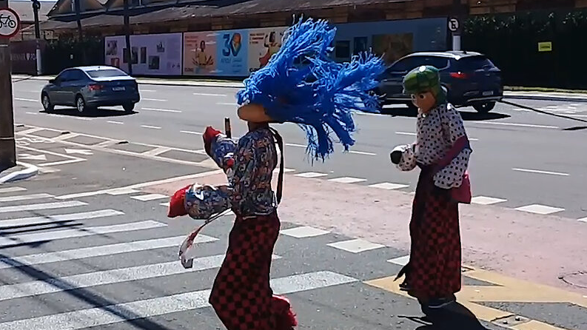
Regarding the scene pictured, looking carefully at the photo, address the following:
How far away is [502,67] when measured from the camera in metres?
37.6

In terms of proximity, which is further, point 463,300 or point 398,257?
point 398,257

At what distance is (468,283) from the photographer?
7.66 meters

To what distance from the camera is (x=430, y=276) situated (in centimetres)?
669

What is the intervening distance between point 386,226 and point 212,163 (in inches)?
268

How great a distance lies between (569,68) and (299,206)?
26.4m

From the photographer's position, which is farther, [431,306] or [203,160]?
[203,160]

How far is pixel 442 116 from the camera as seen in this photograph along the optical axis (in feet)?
21.7

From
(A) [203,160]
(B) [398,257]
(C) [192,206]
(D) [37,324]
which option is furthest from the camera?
(A) [203,160]

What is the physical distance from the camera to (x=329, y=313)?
6847mm

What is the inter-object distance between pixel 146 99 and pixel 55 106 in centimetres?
416

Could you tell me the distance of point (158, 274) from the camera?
8.06 m

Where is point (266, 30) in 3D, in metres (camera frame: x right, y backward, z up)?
(-1.29, -47.52, 6.51)

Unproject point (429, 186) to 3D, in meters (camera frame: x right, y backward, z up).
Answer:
(0.92, -6.63, -0.14)

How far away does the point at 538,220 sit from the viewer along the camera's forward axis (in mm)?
10322

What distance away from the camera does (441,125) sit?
6.61 metres

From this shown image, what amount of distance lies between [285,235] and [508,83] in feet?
96.3

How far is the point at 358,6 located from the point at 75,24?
1322 inches

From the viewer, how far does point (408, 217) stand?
1064cm

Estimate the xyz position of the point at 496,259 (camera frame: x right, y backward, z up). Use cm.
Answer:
(177, -852, -82)

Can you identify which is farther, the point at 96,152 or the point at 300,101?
the point at 96,152

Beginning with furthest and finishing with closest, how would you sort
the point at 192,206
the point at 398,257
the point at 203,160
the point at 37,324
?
the point at 203,160 > the point at 398,257 > the point at 37,324 > the point at 192,206

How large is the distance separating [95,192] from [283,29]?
32.7m
